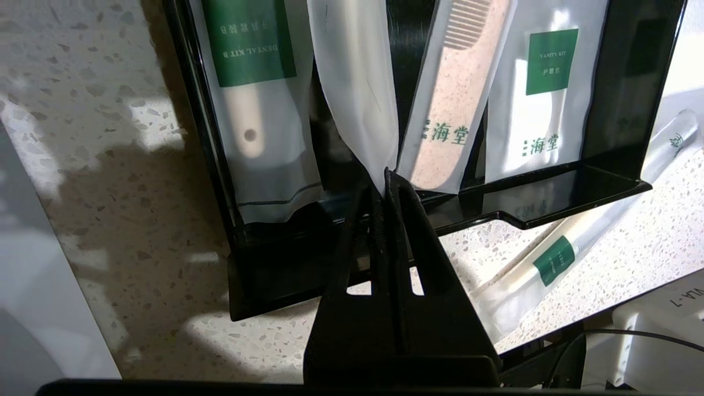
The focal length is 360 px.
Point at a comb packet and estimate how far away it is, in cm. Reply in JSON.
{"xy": [456, 110], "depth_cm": 16.9}
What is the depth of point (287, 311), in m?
0.195
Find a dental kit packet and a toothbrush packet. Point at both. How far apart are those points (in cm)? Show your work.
Dental kit packet: at (259, 110), depth ≈ 13.5 cm
Toothbrush packet: at (352, 83), depth ≈ 13.0 cm
Gap in the image plane ≈ 3.6 cm
Depth gap = 13.5 − 13.0 = 0.5 cm
Distance = √(gap in the image plane² + depth gap²) = √(3.6² + 0.5²) = 3.6 cm
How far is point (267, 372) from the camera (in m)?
0.204
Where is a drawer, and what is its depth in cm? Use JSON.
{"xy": [615, 181], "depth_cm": 18.7}
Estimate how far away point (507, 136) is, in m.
0.184
